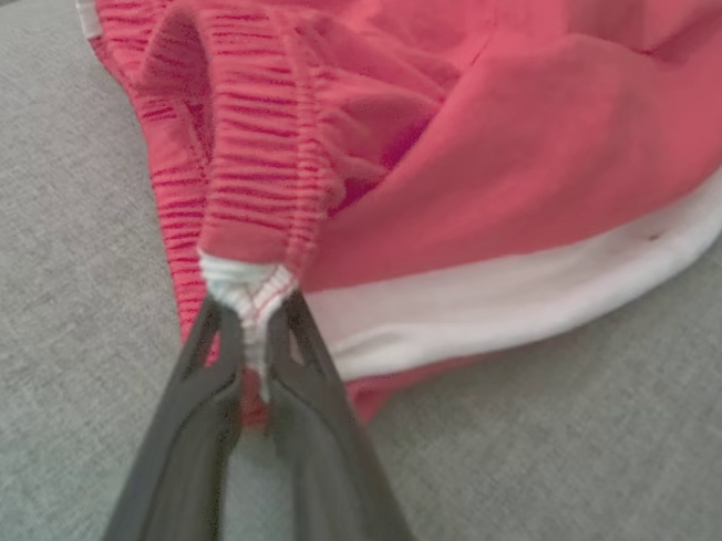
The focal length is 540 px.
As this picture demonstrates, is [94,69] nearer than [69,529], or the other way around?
[69,529]

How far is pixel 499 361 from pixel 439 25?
98 mm

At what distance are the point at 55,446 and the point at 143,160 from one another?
0.089m

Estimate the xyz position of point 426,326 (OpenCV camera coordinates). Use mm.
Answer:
(14, 13, 127)

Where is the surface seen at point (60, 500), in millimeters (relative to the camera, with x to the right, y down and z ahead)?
(-55, 43, 93)

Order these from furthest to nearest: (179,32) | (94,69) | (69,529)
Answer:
1. (94,69)
2. (179,32)
3. (69,529)

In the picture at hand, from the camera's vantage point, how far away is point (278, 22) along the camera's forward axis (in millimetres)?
108

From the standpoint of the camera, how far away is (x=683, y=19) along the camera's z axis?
219 millimetres

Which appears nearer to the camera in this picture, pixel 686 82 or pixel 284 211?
pixel 284 211

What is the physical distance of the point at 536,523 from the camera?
11.1 cm

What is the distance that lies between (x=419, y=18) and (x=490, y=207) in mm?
66

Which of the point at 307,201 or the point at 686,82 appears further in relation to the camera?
the point at 686,82

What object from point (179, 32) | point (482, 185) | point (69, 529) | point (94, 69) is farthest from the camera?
point (94, 69)

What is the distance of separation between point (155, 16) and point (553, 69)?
3.93 inches

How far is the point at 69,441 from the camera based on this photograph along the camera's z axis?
0.326ft

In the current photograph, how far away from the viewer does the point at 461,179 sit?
0.132m

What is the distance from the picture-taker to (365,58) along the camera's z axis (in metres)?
0.131

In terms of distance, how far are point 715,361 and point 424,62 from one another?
0.101m

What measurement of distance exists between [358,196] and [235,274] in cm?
3.7

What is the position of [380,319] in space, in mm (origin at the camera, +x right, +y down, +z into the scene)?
(4, 11, 126)

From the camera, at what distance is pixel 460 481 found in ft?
0.370

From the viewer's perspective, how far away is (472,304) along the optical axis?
13.6 centimetres

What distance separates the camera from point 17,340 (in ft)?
0.362
